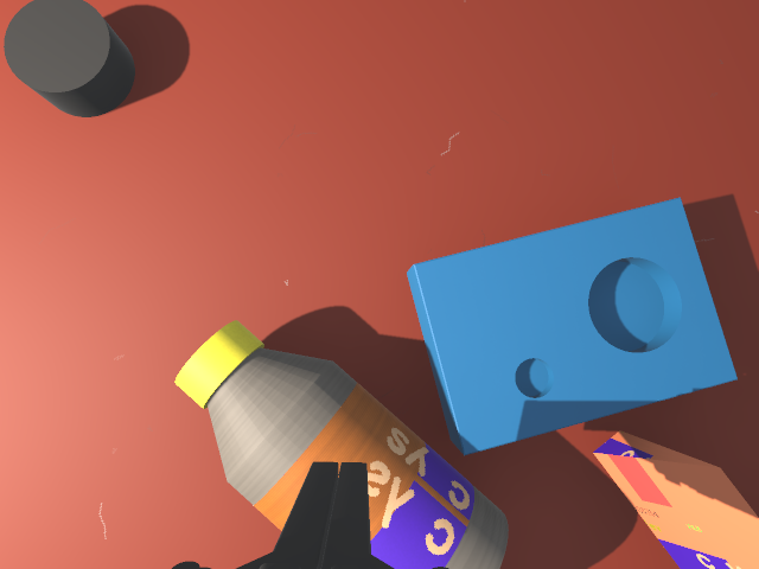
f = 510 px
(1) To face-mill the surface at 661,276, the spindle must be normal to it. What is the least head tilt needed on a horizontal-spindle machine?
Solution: 1°.
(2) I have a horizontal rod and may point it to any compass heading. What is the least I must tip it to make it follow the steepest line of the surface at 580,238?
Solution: 0°.
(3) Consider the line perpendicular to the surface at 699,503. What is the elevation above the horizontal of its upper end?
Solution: 14°.
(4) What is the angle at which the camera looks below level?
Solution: 84°.
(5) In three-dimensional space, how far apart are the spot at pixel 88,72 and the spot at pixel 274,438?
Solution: 6 inches.
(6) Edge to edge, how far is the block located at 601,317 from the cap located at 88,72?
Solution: 6 inches.
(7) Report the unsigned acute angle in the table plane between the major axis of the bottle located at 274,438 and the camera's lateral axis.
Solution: 41°.
